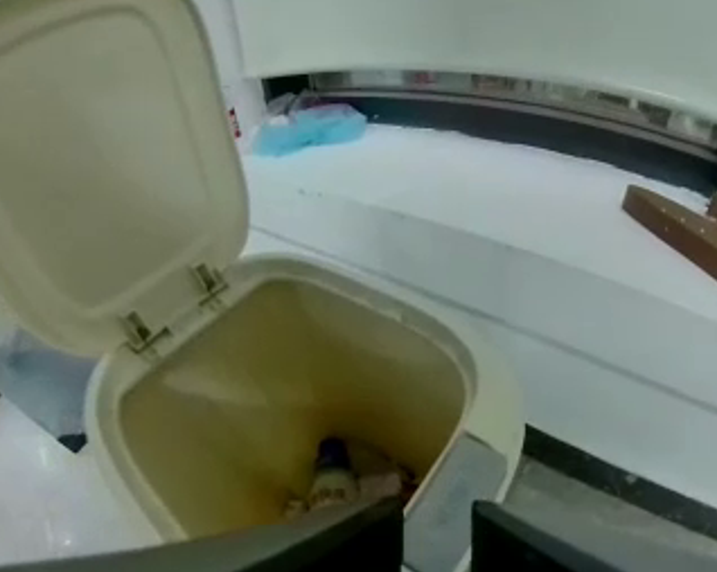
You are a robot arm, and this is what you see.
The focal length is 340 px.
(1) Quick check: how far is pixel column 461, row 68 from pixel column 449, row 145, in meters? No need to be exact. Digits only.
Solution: 0.12
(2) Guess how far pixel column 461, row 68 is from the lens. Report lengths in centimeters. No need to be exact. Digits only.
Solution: 42
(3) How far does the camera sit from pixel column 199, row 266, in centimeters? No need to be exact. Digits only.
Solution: 28
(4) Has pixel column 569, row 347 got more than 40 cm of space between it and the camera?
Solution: no
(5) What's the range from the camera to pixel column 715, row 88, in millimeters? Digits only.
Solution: 223
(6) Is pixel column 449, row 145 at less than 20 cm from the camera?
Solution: no
